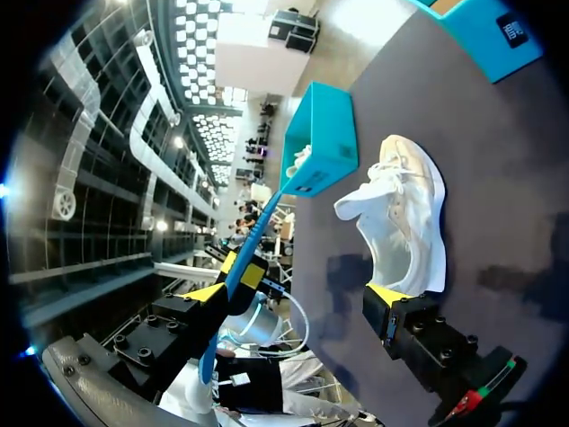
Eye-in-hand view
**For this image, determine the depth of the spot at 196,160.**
700.6 cm.

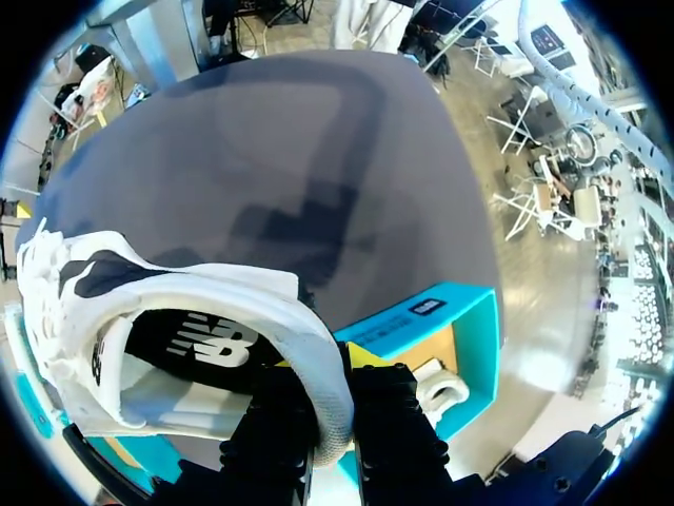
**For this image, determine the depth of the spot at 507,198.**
161.9 cm.

